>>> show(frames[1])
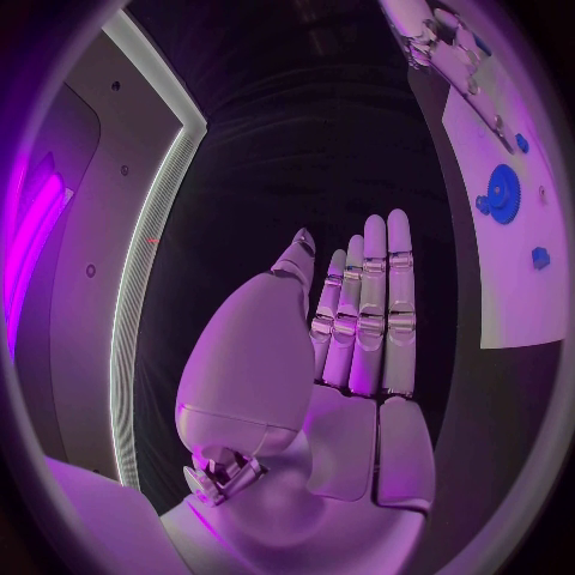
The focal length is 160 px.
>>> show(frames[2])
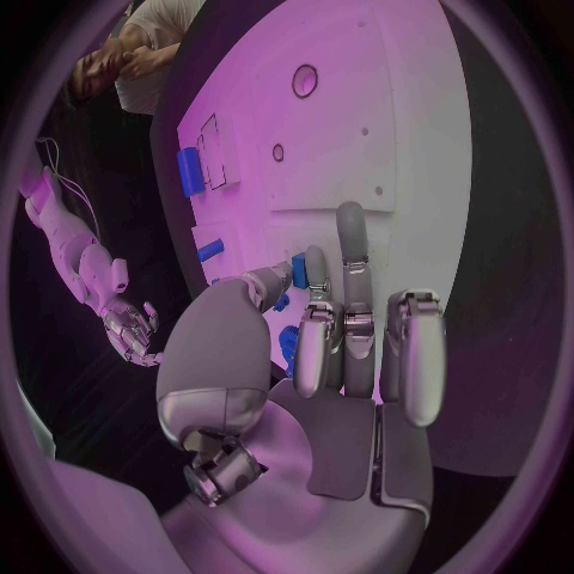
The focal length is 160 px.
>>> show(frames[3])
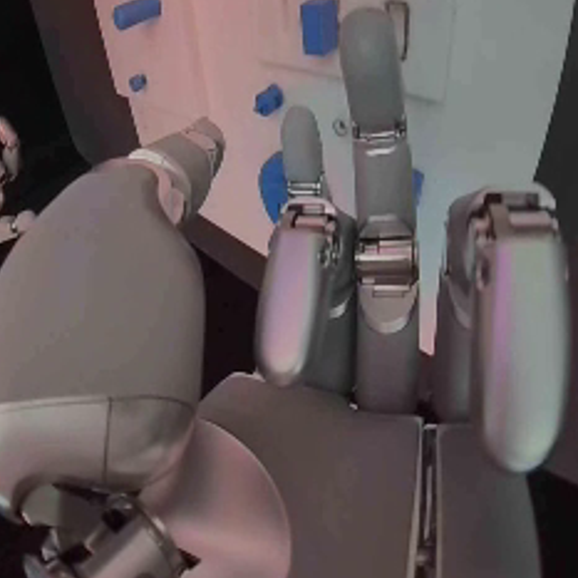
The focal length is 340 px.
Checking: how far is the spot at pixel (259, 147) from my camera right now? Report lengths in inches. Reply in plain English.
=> It's roughly 9.7 inches from the lens.
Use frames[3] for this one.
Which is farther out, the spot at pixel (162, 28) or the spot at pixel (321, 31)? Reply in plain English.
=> The more distant is the spot at pixel (162, 28).
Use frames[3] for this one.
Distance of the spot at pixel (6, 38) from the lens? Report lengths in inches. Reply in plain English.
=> 22.6 inches, roughly.
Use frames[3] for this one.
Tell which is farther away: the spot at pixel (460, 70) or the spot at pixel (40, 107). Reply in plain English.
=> The spot at pixel (40, 107) is more distant.
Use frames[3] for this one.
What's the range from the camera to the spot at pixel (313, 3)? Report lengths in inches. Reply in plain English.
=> 5.2 inches, roughly.
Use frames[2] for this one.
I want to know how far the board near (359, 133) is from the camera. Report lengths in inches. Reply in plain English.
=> About 3.1 inches from the camera.
